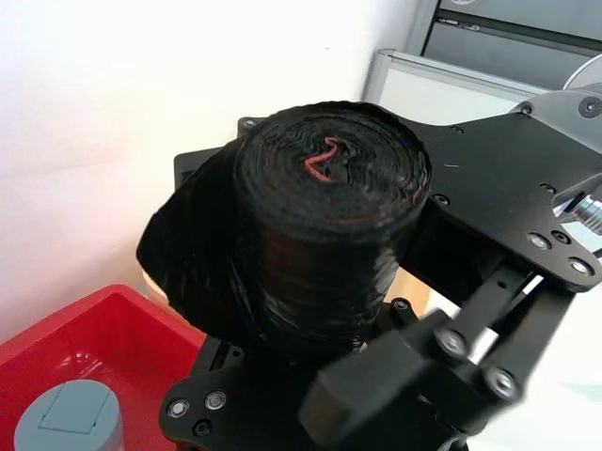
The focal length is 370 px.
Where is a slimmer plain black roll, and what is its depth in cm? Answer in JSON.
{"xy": [283, 234], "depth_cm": 7.2}
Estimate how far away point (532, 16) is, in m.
0.969
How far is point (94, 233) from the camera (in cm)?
32.3
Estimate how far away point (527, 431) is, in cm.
34.8
